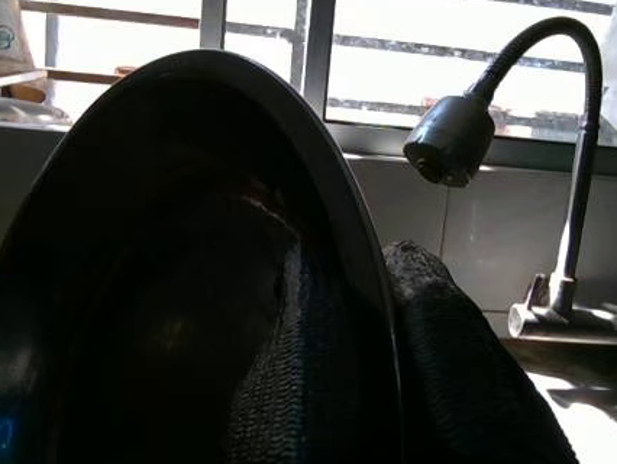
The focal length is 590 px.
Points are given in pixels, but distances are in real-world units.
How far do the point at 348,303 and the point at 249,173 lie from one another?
0.281 ft

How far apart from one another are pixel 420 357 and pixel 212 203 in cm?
11.3

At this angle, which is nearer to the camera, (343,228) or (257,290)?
(343,228)

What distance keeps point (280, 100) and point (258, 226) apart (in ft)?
0.197

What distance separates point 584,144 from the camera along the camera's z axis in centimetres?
51.9

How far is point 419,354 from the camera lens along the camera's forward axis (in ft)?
0.228

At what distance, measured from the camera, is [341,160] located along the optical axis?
0.295 ft

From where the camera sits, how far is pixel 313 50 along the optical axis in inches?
25.65

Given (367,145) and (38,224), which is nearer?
(38,224)

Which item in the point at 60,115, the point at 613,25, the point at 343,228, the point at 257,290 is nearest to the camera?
the point at 343,228

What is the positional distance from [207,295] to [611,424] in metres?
0.457

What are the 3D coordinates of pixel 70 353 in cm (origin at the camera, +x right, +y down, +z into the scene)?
(-7.9, 4.0, 19.7)

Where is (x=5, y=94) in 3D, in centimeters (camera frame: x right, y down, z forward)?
(-35.6, -16.1, 68.3)

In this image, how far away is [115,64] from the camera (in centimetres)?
78.1

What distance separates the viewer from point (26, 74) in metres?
0.693

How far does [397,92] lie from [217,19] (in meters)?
0.235

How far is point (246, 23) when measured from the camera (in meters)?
0.674

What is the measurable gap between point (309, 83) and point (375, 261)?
1.957 feet

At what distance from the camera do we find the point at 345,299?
0.075 m

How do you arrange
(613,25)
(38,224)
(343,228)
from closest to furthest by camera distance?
(343,228)
(38,224)
(613,25)

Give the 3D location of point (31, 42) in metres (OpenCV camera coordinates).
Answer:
(-0.363, -0.247, 0.758)

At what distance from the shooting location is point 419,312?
0.075 metres

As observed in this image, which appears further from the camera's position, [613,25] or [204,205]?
[613,25]
